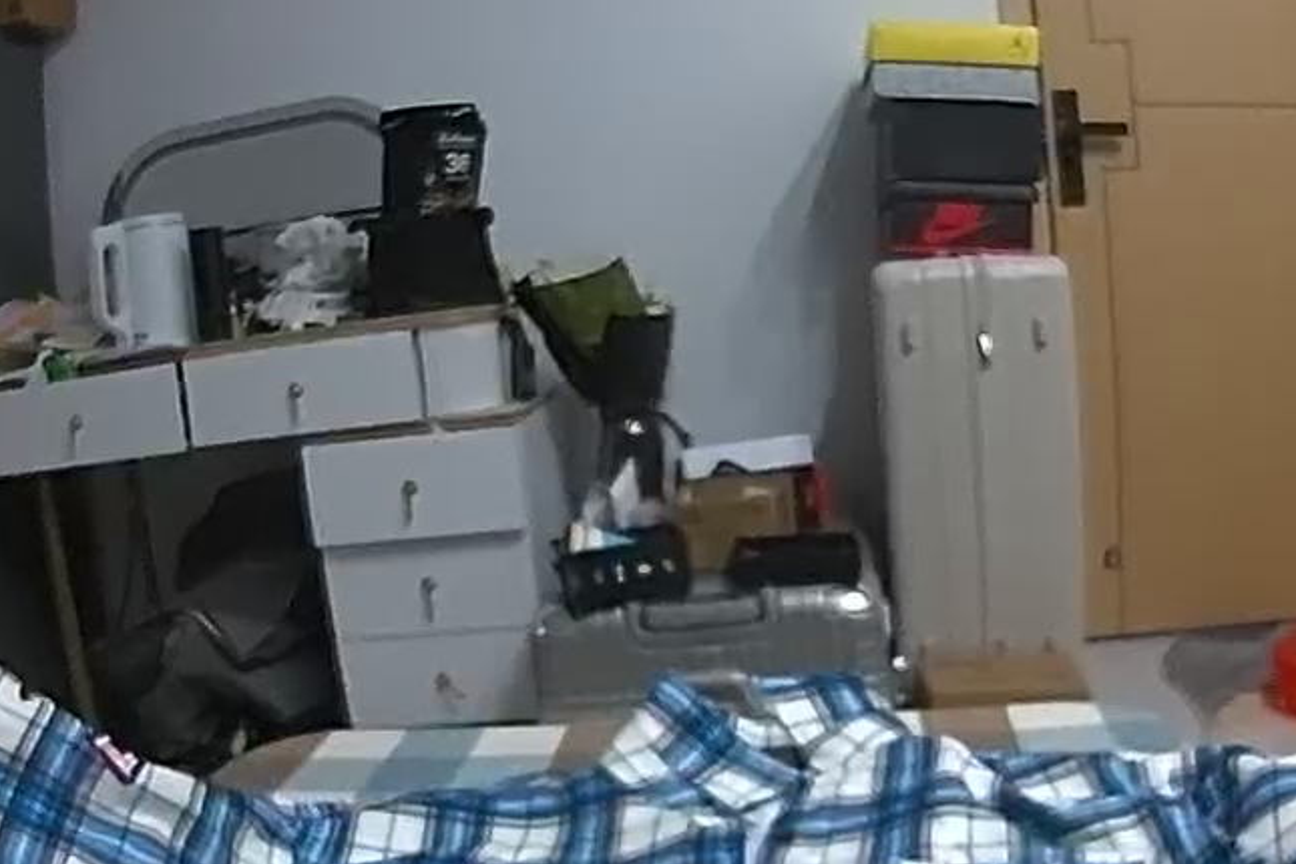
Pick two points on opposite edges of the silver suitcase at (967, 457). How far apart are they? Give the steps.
Real size ≈ 28.5 cm
Opposite edges: (887, 462), (1078, 451)
Size in pixels = sqrt((1078 - 887)^2 + (462 - 451)^2) = 191 px
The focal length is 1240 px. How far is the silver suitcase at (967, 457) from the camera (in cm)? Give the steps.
Depth = focal length * real size / size in pixels = 1240 * 28.5 / 191 = 185.0 cm
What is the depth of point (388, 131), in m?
1.720
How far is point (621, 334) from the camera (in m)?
1.904
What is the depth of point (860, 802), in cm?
71.0
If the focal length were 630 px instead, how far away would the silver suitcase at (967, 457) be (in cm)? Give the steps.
Depth = focal length * real size / size in pixels = 630 * 28.5 / 191 = 94.0 cm
